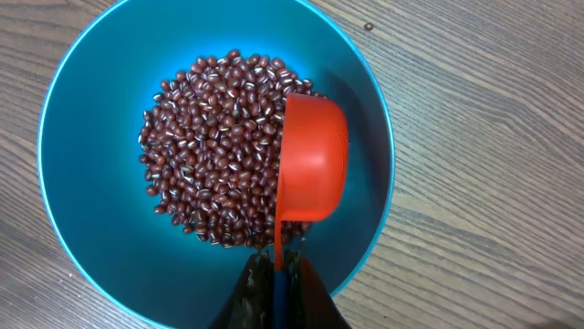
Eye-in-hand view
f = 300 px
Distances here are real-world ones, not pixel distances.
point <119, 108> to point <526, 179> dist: 292 millimeters.
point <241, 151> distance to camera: 181 millimeters.
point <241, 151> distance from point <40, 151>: 98 millimeters.
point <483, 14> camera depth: 221 millimeters.
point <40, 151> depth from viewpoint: 138 millimeters.
